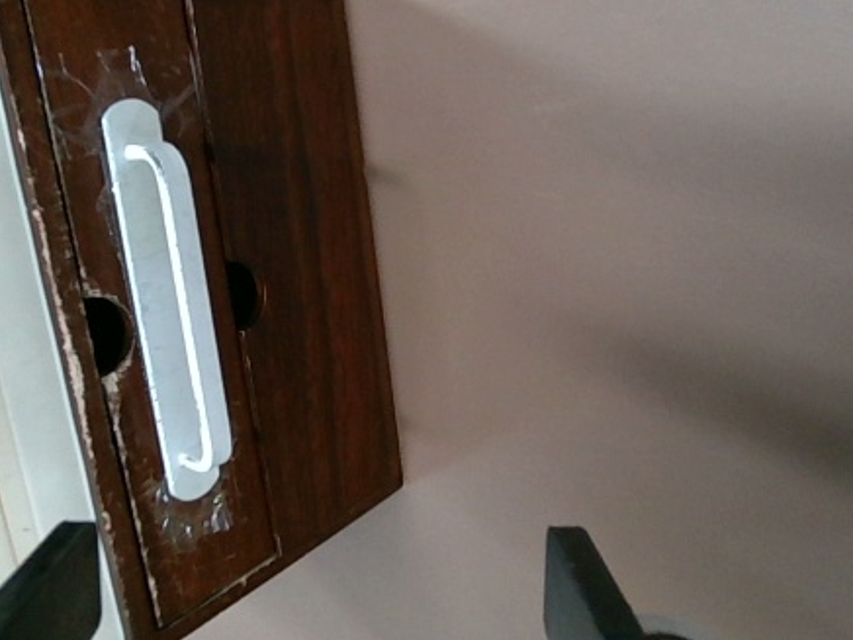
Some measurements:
> Could you tell me how long the long white bar handle is in the real world?
0.209 m
> What distance is the long white bar handle from the camera at?
0.371 m
